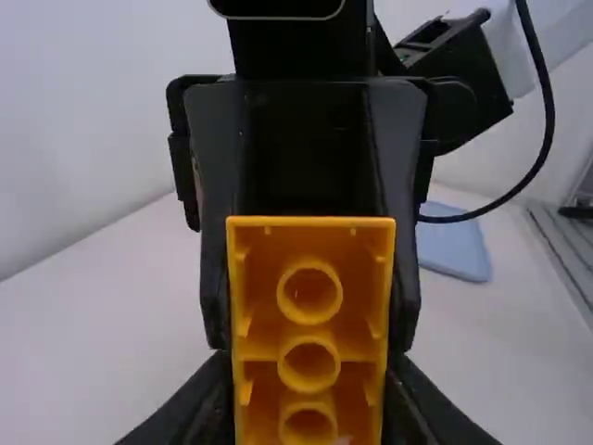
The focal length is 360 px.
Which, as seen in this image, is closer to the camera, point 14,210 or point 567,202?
point 14,210

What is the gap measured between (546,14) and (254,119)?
0.180 meters

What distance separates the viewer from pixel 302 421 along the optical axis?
0.079 metres

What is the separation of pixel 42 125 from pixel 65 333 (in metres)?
0.232

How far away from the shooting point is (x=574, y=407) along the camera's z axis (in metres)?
0.364

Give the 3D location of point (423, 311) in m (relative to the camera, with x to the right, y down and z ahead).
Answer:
(0.153, 0.109, 0.462)

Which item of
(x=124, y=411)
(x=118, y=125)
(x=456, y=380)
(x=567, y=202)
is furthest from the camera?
(x=567, y=202)

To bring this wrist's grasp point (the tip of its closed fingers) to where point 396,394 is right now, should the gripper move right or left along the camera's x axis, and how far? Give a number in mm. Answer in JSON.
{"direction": "right", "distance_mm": 17}

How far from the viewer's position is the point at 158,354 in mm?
338

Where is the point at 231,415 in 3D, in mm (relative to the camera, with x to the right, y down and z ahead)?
(-16, 42, 79)

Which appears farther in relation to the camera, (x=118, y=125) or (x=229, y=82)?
(x=118, y=125)

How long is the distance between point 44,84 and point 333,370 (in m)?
0.465

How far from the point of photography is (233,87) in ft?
0.376

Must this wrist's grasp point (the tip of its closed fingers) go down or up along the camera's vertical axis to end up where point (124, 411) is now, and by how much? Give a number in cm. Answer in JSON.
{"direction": "down", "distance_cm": 11.3}

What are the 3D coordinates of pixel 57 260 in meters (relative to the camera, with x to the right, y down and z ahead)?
(-0.298, 0.041, 0.433)

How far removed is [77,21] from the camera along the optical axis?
0.402 m

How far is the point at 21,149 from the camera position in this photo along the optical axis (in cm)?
38.7

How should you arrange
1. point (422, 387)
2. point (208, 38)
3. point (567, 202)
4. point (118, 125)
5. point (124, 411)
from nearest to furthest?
point (422, 387)
point (124, 411)
point (118, 125)
point (208, 38)
point (567, 202)

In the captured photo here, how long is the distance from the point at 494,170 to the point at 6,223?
0.947 m

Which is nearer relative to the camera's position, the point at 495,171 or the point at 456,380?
the point at 456,380

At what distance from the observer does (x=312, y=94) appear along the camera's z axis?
0.118 meters

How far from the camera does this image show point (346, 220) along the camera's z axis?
70 millimetres

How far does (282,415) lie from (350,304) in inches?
1.06

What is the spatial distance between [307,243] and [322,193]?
0.218 feet

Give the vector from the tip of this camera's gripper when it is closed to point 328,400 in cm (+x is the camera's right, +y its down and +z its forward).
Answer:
(0.5, 0.2, -1.9)

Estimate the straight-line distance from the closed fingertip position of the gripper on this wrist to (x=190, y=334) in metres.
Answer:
0.305

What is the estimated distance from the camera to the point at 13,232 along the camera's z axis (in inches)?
15.90
